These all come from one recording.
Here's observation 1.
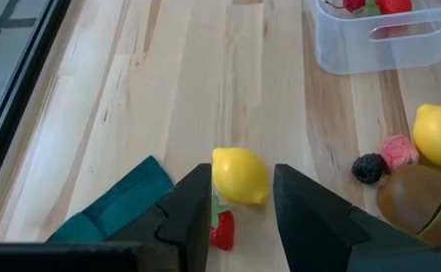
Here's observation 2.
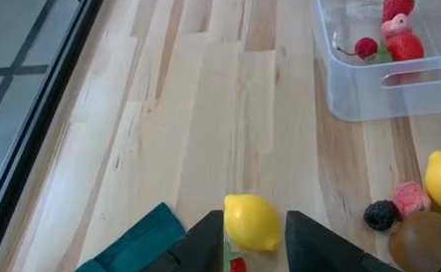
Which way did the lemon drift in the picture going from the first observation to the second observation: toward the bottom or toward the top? toward the bottom
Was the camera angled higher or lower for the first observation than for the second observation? lower
